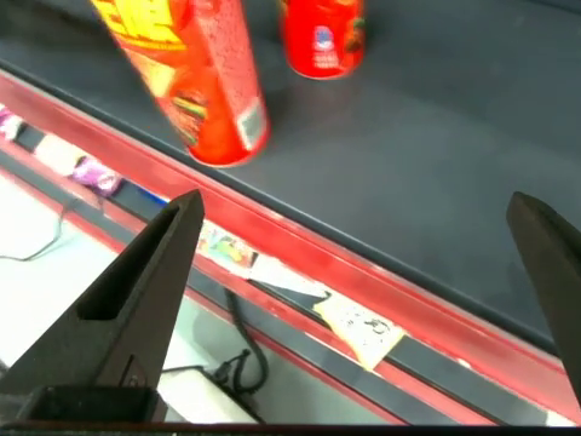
**Question:** Is the separation between the surface at (345, 322) and the camera under 100 cm? (yes/no)
**Answer:** yes

**Question:** Can you measure the surface at (84, 357) to the surface at (545, 135)? Round it. Tell me briefly.
**Answer:** approx 32 cm

**Question:** If I'm looking through this camera, how far away is the surface at (545, 135)? Round it. Tell me briefly.
**Answer:** Somewhere near 28 cm.

**Question:** Please estimate how far the surface at (280, 38) lies from the surface at (421, 216). Round it. Tell me briefly.
**Answer:** 21 cm or so.

**Question:** From the camera's viewpoint, is the surface at (84, 357) closer in than the surface at (223, 354)? (yes/no)
**Answer:** yes

**Question:** Need depth of the surface at (280, 38) from the camera. Round it. Tell me briefly.
**Answer:** Somewhere near 36 cm.

